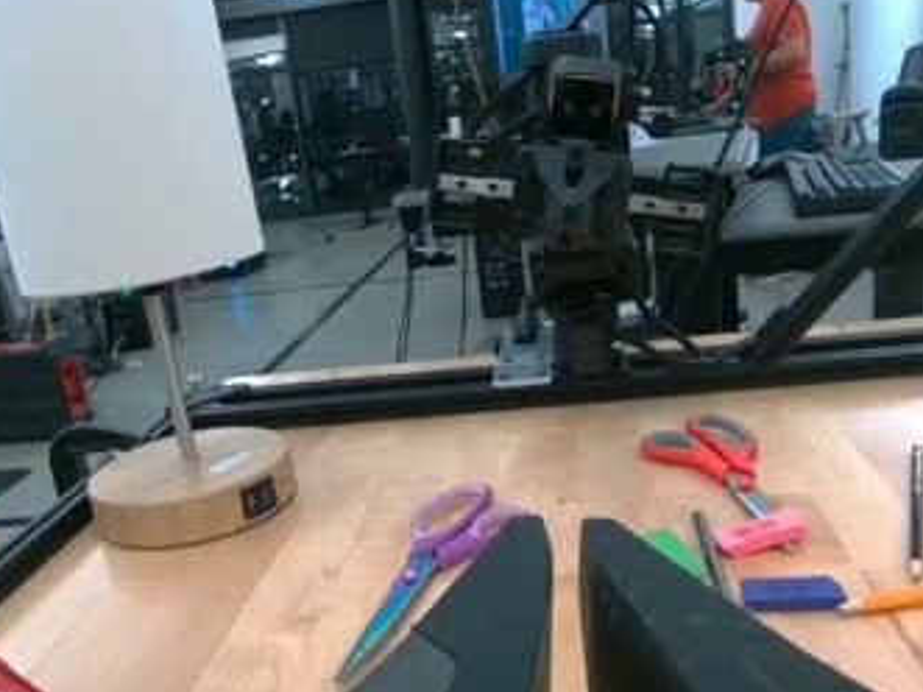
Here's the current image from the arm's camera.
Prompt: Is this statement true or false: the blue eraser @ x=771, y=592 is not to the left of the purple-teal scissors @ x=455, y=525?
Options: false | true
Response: true

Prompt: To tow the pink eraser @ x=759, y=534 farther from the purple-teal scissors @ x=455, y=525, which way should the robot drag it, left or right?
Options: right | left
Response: right

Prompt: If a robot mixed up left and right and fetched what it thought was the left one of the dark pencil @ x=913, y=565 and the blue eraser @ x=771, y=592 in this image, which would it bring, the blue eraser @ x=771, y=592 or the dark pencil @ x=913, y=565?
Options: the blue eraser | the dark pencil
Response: the dark pencil

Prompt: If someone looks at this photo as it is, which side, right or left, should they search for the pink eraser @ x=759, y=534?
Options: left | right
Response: right

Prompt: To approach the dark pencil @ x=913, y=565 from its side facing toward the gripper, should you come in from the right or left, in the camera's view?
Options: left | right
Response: left

